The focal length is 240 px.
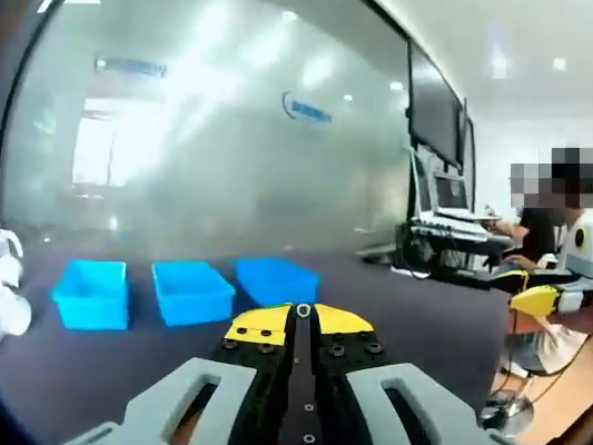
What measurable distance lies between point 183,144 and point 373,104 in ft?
3.04

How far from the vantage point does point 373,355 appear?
0.219 feet

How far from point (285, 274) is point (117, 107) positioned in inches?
24.33

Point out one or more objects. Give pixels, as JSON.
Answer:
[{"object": "small metal ring", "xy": [303, 309]}, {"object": "dark table", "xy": [100, 365]}, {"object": "white gadget", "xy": [0, 304]}]

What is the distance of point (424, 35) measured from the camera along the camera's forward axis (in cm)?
123.1

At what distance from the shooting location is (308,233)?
0.90m

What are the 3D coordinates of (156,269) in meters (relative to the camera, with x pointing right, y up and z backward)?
(-0.263, -0.093, -0.382)

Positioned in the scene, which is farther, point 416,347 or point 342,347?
point 416,347

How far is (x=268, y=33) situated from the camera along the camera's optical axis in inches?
25.52

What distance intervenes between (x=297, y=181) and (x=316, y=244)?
260 millimetres

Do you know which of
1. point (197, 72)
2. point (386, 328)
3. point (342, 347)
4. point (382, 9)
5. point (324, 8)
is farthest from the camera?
point (382, 9)

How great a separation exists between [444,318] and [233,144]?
27.41 inches

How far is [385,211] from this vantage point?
120.5cm

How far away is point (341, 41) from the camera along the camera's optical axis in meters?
0.86

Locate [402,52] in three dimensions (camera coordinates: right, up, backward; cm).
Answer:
(72.8, 116.8, -120.6)

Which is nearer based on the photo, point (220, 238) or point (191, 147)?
point (191, 147)

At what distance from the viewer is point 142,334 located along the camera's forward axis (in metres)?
0.25

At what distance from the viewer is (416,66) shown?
0.61m
